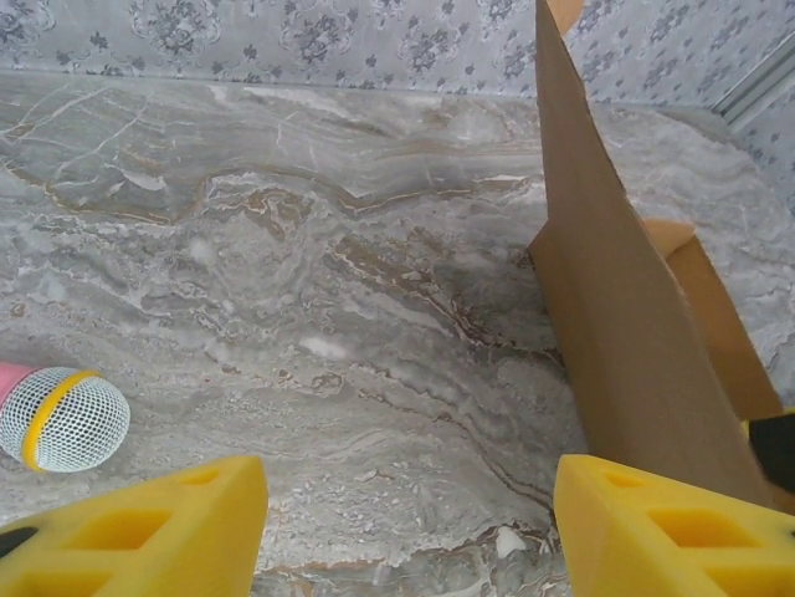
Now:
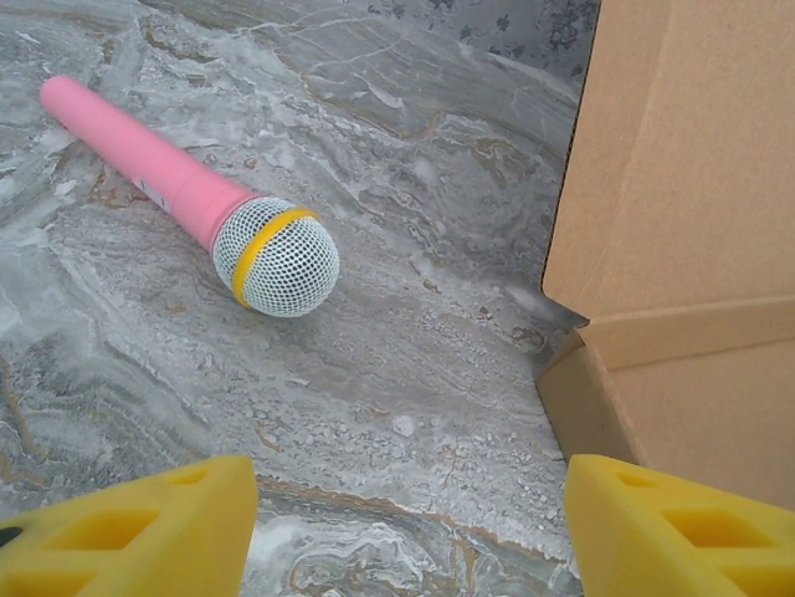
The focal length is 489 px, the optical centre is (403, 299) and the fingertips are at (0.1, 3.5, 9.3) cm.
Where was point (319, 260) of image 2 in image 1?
[109, 411]
